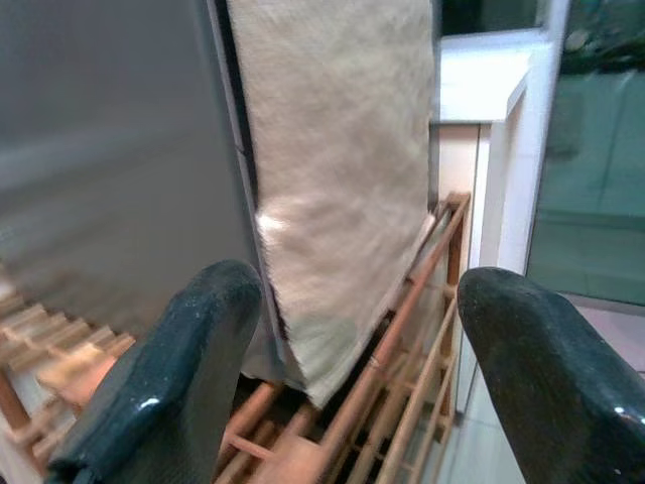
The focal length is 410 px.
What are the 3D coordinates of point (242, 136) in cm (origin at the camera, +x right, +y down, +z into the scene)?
(-5.2, -6.9, 26.0)

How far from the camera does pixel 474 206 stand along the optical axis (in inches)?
28.92

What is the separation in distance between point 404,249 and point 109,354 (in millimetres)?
329

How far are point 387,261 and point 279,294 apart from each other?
14.8 centimetres

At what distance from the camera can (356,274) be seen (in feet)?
1.16

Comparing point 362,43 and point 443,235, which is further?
point 443,235

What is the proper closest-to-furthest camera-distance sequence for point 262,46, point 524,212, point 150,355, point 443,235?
point 150,355, point 262,46, point 443,235, point 524,212

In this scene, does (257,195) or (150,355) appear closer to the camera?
(150,355)

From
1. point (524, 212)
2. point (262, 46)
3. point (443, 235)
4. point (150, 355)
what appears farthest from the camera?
point (524, 212)

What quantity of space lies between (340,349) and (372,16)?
26.3 centimetres

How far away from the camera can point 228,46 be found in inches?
9.26

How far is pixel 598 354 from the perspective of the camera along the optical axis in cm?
6.2

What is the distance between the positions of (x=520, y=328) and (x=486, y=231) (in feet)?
2.37

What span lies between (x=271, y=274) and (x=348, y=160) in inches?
4.08

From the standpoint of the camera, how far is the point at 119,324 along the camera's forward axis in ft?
1.58

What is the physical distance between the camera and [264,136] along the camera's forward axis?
25.7 centimetres

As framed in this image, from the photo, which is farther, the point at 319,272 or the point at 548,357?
the point at 319,272

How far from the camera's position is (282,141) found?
10.43 inches

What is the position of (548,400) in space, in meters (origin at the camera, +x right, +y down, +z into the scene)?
(0.036, 0.025, 0.066)

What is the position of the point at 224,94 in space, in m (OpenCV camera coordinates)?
(-0.062, -0.093, 0.251)

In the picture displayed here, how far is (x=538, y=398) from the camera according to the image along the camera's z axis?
69 millimetres

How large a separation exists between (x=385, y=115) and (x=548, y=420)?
310mm

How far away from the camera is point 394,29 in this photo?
0.34m
